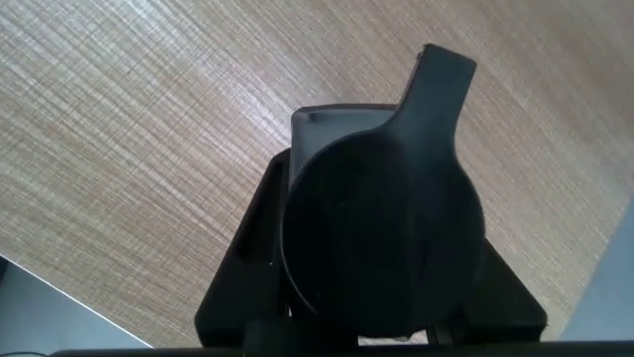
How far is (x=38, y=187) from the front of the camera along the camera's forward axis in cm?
14.6

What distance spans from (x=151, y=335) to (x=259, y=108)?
128 mm

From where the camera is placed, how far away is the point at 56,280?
0.488ft

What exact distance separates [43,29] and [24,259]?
10.4 centimetres

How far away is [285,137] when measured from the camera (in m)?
0.178

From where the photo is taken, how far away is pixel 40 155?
146 mm

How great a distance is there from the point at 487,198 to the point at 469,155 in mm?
32

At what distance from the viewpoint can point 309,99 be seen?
181 mm

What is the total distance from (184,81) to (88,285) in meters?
0.109

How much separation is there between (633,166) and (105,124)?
14.75 inches

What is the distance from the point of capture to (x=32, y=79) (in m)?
0.144

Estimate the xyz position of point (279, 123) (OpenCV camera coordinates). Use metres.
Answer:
(-0.020, -0.030, 0.177)

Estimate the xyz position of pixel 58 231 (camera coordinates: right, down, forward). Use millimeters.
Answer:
(-120, 25, 149)

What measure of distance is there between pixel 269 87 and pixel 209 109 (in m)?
0.034

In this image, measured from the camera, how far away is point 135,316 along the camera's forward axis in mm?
158

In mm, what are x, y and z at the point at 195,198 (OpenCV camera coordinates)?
(-62, 10, 166)

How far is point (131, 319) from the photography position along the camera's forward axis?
0.158 meters

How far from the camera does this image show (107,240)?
155 mm
